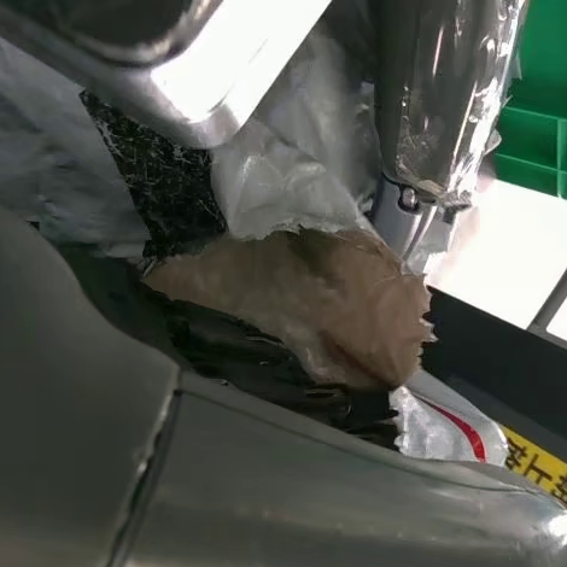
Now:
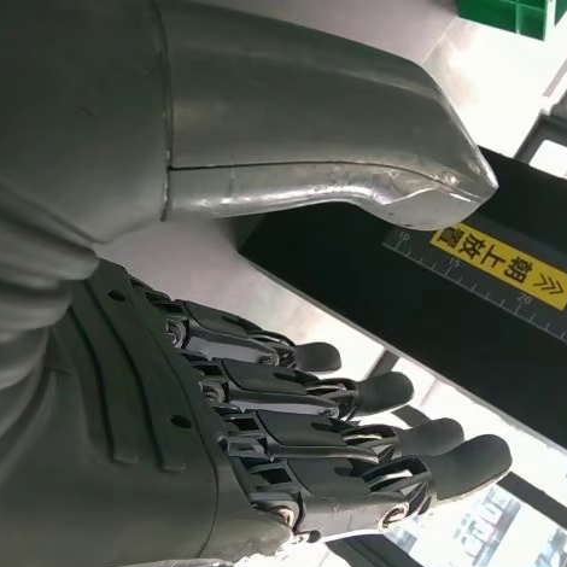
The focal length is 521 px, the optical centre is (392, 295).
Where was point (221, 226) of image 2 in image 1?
hidden
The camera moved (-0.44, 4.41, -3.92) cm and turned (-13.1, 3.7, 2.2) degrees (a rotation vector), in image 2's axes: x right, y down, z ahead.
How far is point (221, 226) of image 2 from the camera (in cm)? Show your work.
Match in image 1: hidden, so can't triangulate
Estimated depth ≈ 32.4 cm
